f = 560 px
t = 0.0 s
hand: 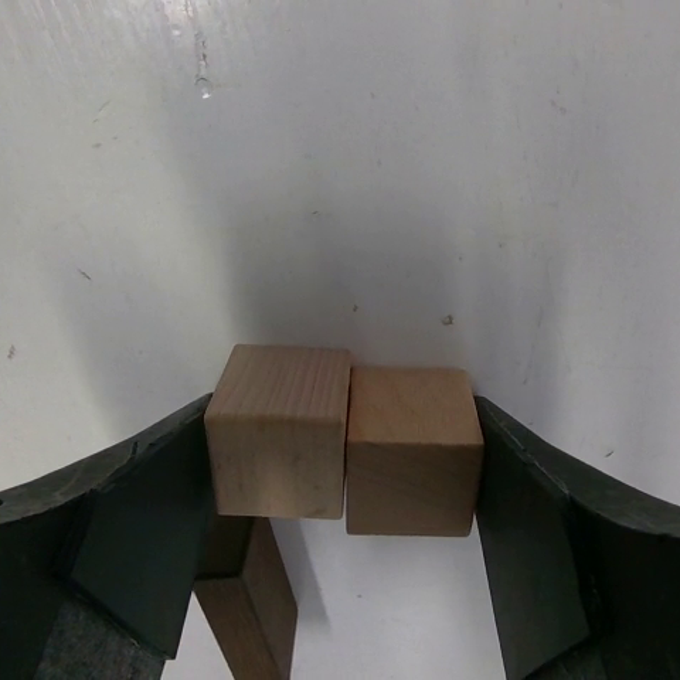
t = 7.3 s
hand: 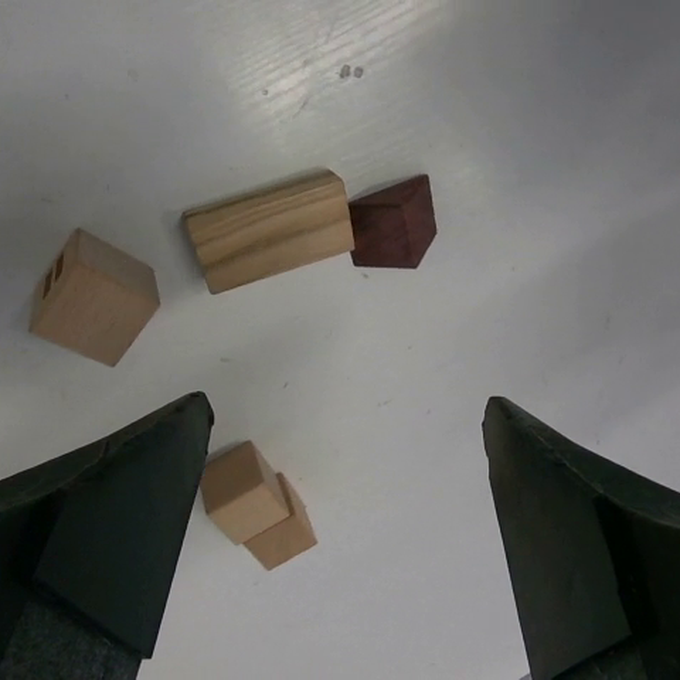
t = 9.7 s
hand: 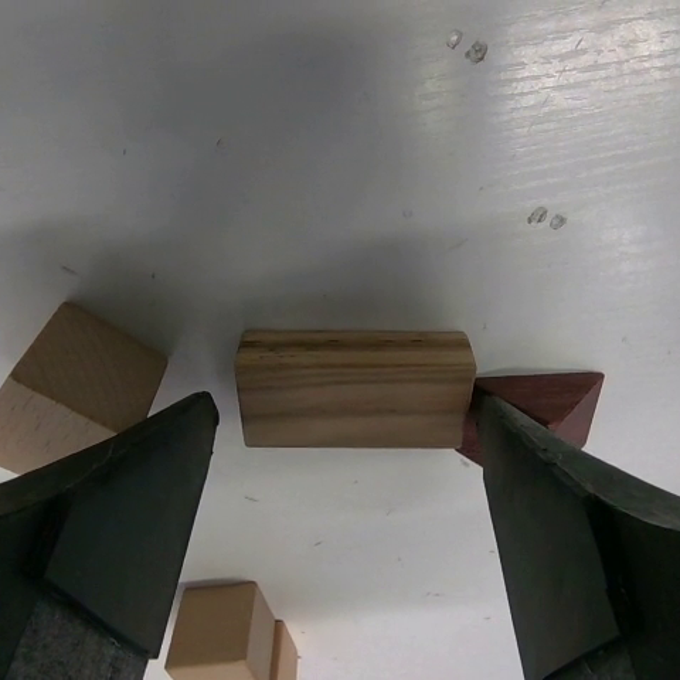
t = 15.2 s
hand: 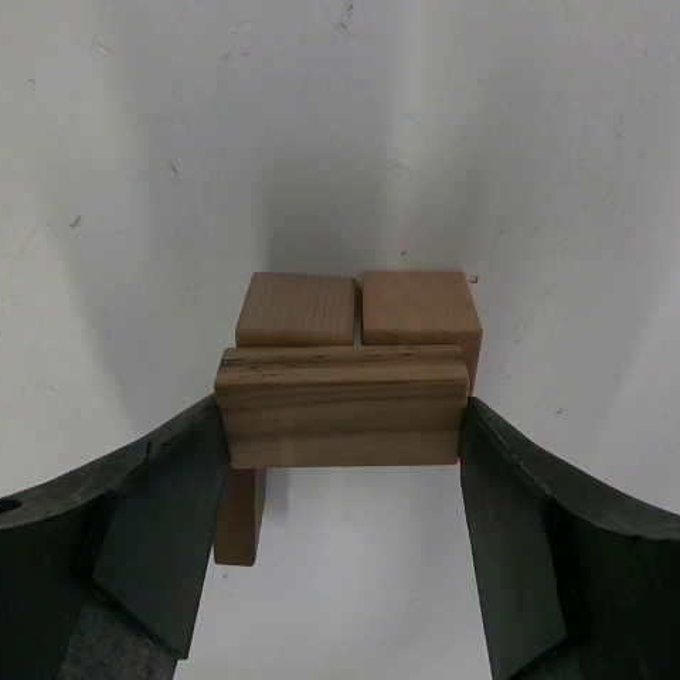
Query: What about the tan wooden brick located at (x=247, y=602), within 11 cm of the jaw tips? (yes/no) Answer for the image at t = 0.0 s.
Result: Yes.
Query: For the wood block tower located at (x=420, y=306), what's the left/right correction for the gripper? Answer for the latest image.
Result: 2.0 cm to the right.
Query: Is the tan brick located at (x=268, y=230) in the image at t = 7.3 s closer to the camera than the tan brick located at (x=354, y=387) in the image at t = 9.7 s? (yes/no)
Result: No.
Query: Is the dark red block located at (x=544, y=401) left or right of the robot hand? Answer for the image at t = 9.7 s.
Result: Right.
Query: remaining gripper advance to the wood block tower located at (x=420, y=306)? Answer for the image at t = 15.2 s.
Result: Around 1.8 cm.
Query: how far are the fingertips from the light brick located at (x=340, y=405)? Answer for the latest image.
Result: Around 1.9 cm.
